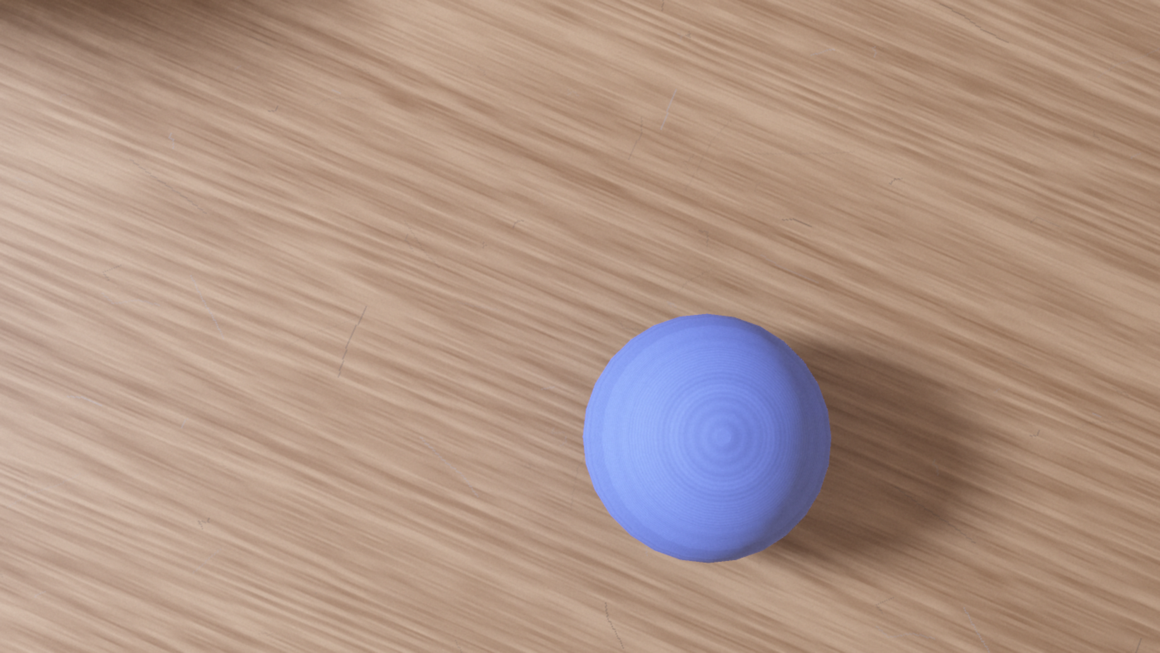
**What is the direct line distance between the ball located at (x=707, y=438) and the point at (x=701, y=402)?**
The distance is about 0.007 metres.

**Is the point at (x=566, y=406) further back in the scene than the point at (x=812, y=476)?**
Yes.

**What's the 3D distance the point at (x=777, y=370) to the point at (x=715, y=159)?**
Approximately 0.067 metres.

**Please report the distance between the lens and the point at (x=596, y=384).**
0.228 metres from the camera.

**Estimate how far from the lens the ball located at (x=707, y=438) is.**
Around 0.206 metres.

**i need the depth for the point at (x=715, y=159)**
That's 0.262 metres.

